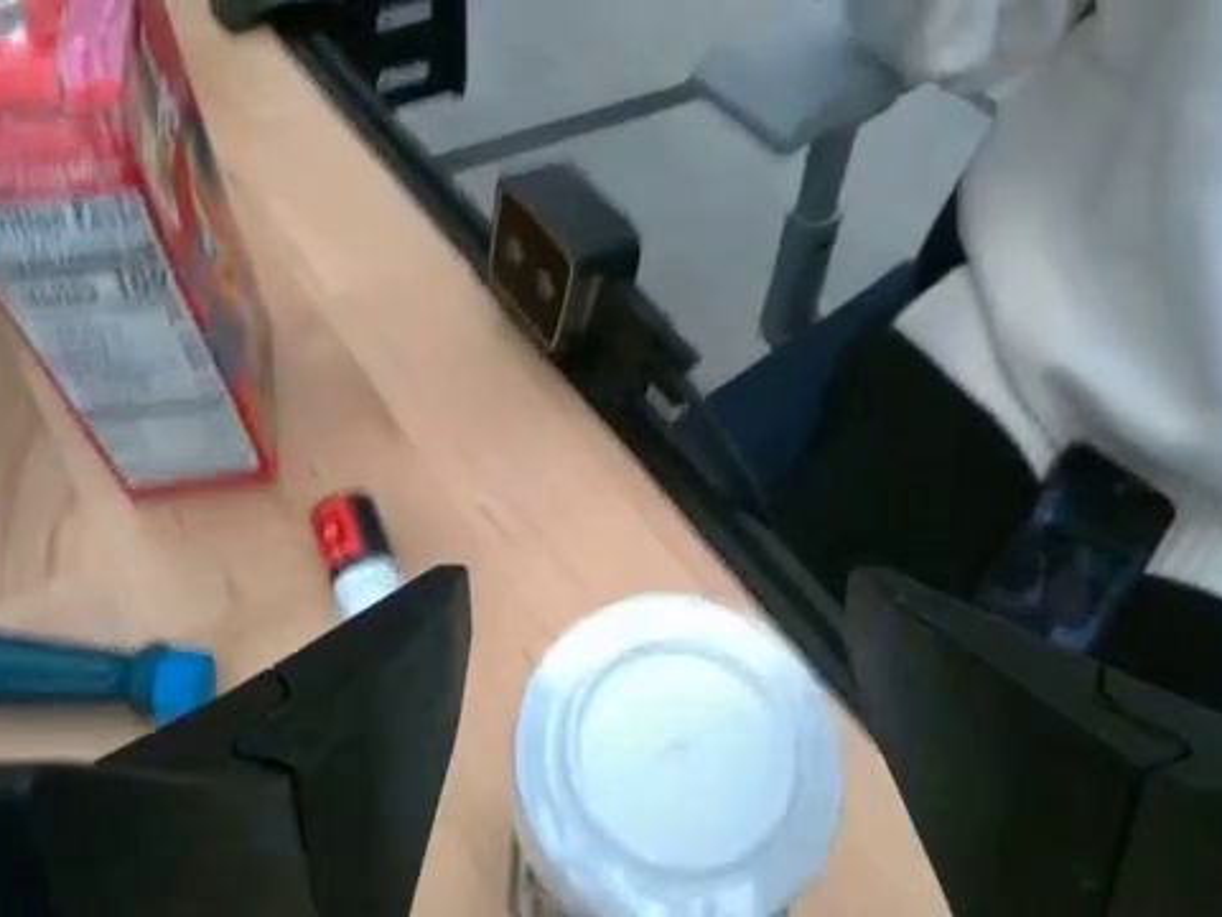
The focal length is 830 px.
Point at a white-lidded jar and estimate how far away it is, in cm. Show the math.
Location: (678, 755)
Endpoints: (515, 755), (841, 755)
Apparent size = 841 − 515 = 326 px
Actual size ≈ 4.4 cm
Depth = focal length × actual size ÷ apparent size = 830 × 4.4 ÷ 326 = 11.2 cm
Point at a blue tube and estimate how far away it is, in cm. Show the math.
Location: (57, 673)
Endpoints: (60, 703), (65, 640)
Apparent size = √((65 − 60)² + (703 − 640)²) = 63 px
Actual size ≈ 1.5 cm
Depth = focal length × actual size ÷ apparent size = 830 × 1.5 ÷ 63 = 19.8 cm
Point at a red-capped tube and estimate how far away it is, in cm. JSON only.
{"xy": [357, 541], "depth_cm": 22.1}
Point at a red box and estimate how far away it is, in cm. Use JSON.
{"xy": [87, 243], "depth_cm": 16.6}
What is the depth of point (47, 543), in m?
0.230
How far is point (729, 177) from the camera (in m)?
1.678
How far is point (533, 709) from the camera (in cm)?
11.2
